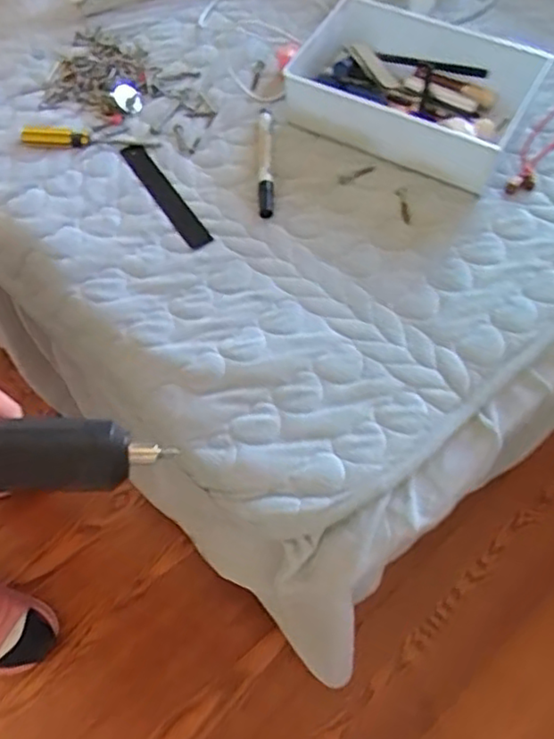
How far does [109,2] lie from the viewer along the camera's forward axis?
0.790 m

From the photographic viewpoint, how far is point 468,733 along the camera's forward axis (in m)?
0.870

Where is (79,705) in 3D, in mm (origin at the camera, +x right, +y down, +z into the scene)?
(-260, 442, 874)

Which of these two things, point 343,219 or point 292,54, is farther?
point 292,54

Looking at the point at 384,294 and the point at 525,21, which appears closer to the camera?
the point at 384,294

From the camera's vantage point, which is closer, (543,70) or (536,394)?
(536,394)

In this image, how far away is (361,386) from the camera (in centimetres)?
56.0

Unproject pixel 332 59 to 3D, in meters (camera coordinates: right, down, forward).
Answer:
(0.057, -0.326, 0.723)

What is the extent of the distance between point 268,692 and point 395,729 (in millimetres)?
167

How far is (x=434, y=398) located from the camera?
55.3cm

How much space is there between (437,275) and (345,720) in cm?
59.1

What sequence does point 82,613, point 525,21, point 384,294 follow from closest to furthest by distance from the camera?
point 384,294 → point 525,21 → point 82,613

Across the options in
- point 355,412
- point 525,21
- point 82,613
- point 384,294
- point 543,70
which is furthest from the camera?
point 82,613

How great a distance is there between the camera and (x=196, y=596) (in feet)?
3.036

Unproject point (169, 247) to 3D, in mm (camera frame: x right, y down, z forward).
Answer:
(-100, -113, 626)

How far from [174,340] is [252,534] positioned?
6.93 inches

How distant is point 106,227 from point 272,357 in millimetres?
212

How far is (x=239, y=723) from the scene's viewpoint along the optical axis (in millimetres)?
870

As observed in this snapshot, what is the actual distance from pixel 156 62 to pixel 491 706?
0.891 metres

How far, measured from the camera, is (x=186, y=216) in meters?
0.645

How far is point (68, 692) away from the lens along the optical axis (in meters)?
0.877

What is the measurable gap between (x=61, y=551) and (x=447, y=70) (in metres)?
0.776

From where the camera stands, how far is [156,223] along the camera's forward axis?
639 mm
